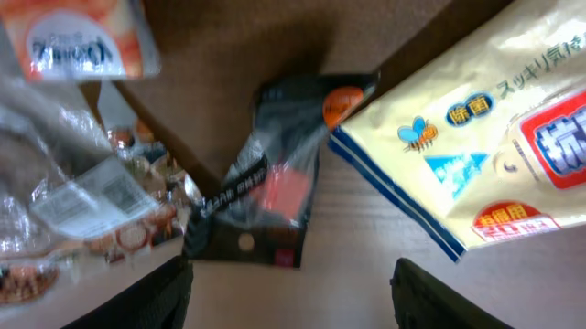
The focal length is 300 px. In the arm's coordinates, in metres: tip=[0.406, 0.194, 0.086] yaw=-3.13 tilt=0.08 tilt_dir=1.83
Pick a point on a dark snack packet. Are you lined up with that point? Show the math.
Dark snack packet: at (265, 197)
Going straight down, the gripper lands at: (288, 180)
Gap right in the image ≈ -0.011 m
Gap up in the image ≈ -0.011 m
Image right, in the arm's axes = (cos(yaw), sin(yaw)) = (cos(-3.13), sin(-3.13)) = (-1.000, -0.012)
Image up, in the arm's axes = (-sin(yaw), cos(yaw)) = (0.012, -1.000)
Move = gap right · image right + gap up · image up = -0.011 · (-1.000, -0.012) + (-0.011) · (0.012, -1.000) = (0.011, 0.011) m
Target = tip + move = (0.406, 0.194) + (0.011, 0.011) = (0.417, 0.205) m
Length of the move = √(0.011² + 0.011²) = 0.016 m
Lined up (within 0.02 m)? 0.016 < 0.02, so yes
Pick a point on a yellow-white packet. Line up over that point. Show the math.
Yellow-white packet: at (476, 137)
Going straight down, the gripper lands at: (288, 180)
Gap right in the image ≈ 0.093 m
Gap up in the image ≈ 0.018 m
Image right, in the arm's axes = (cos(yaw), sin(yaw)) = (cos(-3.13), sin(-3.13)) = (-1.000, -0.012)
Image up, in the arm's axes = (-sin(yaw), cos(yaw)) = (0.012, -1.000)
Move = gap right · image right + gap up · image up = 0.093 · (-1.000, -0.012) + 0.018 · (0.012, -1.000) = (-0.093, -0.019) m
Target = tip + move = (0.406, 0.194) + (-0.093, -0.019) = (0.313, 0.175) m
Length of the move = √((-0.093)² + (-0.019)²) = 0.095 m
Lined up to begin with (within 0.02 m)? 0.095 ≥ 0.02, so no
